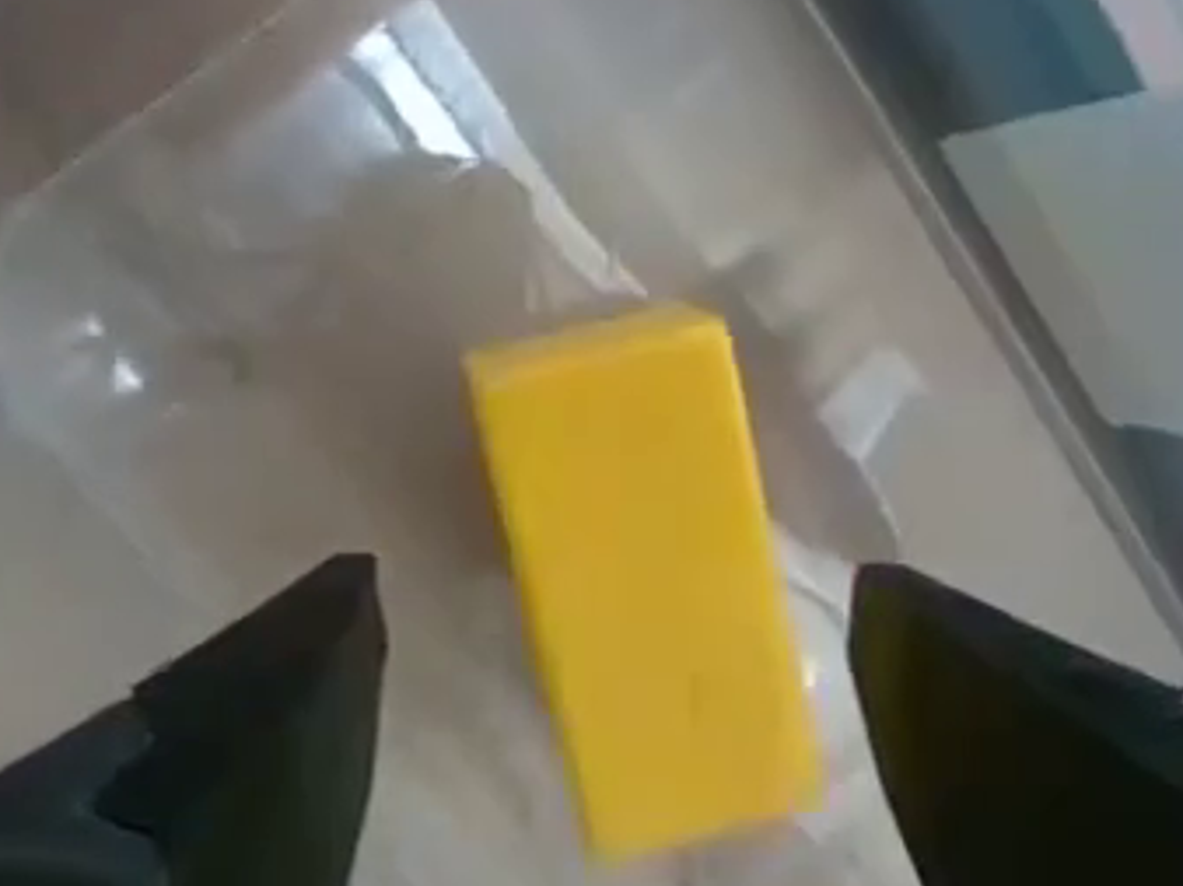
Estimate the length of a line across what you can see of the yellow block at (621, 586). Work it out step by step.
Real span ≈ 2.8 cm
Endpoints: (526, 608), (772, 553)
Apparent span = √((772 − 526)² + (608 − 553)²) = 252 px
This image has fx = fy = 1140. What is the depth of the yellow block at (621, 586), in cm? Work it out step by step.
Depth = focal length × real span / apparent span = 1140 × 2.8 / 252 = 12.7 cm
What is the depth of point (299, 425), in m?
0.156
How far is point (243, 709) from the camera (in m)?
0.074
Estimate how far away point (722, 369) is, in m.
0.124
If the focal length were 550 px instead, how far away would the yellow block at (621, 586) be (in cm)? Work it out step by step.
Depth = focal length × real span / apparent span = 550 × 2.8 / 252 = 6.1 cm
